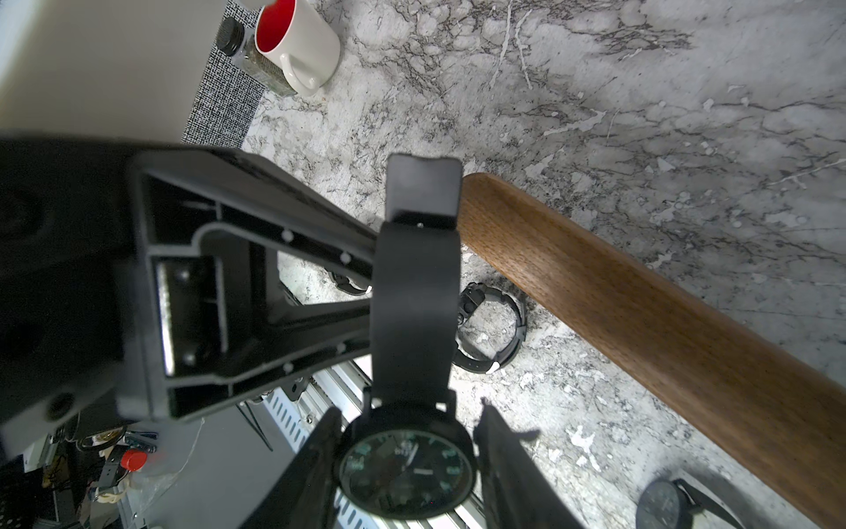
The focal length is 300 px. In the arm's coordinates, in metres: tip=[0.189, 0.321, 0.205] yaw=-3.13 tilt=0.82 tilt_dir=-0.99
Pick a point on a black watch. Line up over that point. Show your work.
Black watch: pixel (477, 292)
Spot straight below the gripper: (413, 425)
Gap right in the picture ≈ -0.026 m, ignoring height (the point only appears right of the landing spot because of the viewpoint)
Gap up in the picture ≈ 0.052 m
Picture right, in the arm's axes = (cos(yaw), sin(yaw)) = (cos(-3.13), sin(-3.13)) = (-1.000, -0.012)
Picture up, in the arm's axes = (-sin(yaw), cos(yaw)) = (0.012, -1.000)
Move = gap right * picture right + gap up * picture up = -0.026 * (-1.000, -0.012) + 0.052 * (0.012, -1.000) = (0.027, -0.052) m
Goal = tip + move = (0.189, 0.321) + (0.027, -0.052) = (0.216, 0.269) m
Length of the move = sqrt(0.027^2 + (-0.052)^2) = 0.059 m
Lined up already (within 0.02 m)? 0.059 >= 0.02, so no
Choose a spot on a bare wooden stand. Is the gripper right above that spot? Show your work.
Bare wooden stand: pixel (762, 408)
Spot straight below the gripper: (413, 425)
Gap right in the picture ≈ 0.116 m
Gap up in the picture ≈ -0.004 m
Picture right, in the arm's axes = (cos(yaw), sin(yaw)) = (cos(-3.13), sin(-3.13)) = (-1.000, -0.012)
Picture up, in the arm's axes = (-sin(yaw), cos(yaw)) = (0.012, -1.000)
Move = gap right * picture right + gap up * picture up = 0.116 * (-1.000, -0.012) + (-0.004) * (0.012, -1.000) = (-0.116, 0.003) m
Goal = tip + move = (0.189, 0.321) + (-0.116, 0.003) = (0.073, 0.324) m
Length of the move = sqrt((-0.116)^2 + 0.003^2) = 0.116 m
Lined up (within 0.02 m)? 0.116 >= 0.02, so no
